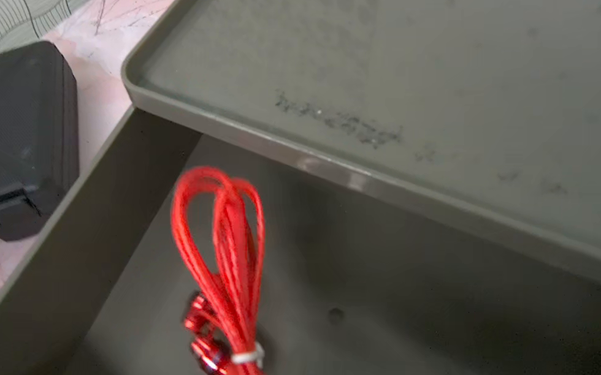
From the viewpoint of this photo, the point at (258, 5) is 6.9in away.
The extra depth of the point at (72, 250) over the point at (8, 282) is 0.8in.
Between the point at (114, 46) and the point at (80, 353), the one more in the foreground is the point at (80, 353).
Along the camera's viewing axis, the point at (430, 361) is 6.3in out.
